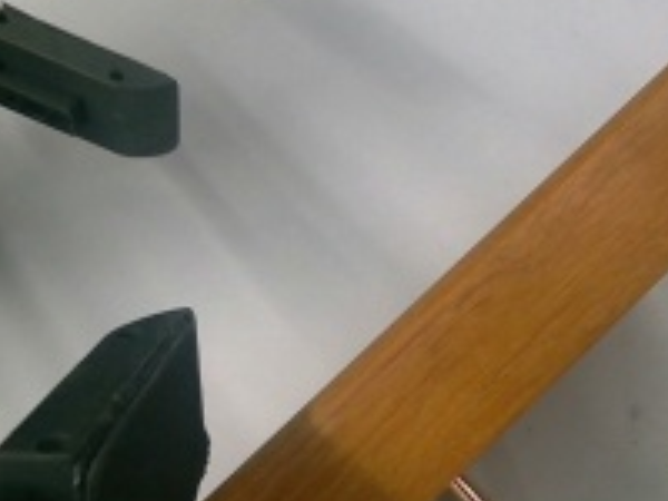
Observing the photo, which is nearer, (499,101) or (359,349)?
(359,349)

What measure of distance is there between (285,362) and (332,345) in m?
0.016

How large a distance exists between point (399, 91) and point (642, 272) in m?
0.182

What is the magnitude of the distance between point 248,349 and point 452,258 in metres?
0.073

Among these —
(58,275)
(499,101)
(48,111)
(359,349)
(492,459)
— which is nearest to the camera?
(48,111)

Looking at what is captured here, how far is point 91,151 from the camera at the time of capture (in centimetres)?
30.8

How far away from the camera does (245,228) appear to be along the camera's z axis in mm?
263

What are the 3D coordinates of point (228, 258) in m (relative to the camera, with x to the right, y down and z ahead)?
(-0.036, 0.003, 0.259)

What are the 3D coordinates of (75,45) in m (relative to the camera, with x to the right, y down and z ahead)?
(-0.053, -0.042, 0.157)

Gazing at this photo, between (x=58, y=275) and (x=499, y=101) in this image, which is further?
(x=58, y=275)

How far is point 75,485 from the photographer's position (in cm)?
6.4

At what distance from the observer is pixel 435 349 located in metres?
0.101

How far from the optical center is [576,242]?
100mm

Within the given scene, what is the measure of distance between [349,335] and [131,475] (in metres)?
0.159

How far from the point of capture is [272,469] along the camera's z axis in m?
0.086

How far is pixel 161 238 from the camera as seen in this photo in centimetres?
27.4

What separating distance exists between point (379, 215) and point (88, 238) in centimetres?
11.6

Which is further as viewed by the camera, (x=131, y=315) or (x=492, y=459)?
(x=131, y=315)

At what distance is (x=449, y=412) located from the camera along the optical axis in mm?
100

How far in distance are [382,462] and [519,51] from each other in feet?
0.663

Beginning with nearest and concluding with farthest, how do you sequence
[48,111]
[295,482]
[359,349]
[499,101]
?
[295,482] < [48,111] < [359,349] < [499,101]

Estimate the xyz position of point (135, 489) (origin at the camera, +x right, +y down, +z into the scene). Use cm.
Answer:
(-2.0, 2.4, 7.4)

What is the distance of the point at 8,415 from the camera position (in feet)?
0.854
